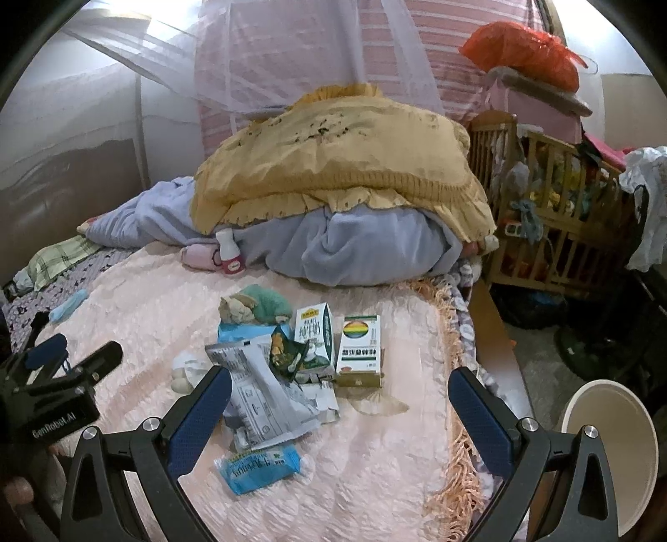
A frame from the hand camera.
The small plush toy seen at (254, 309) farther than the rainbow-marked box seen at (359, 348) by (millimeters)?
Around 82 mm, I think.
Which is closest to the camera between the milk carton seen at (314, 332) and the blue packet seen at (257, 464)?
The blue packet is closest.
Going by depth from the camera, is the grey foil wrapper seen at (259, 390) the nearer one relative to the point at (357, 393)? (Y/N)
Y
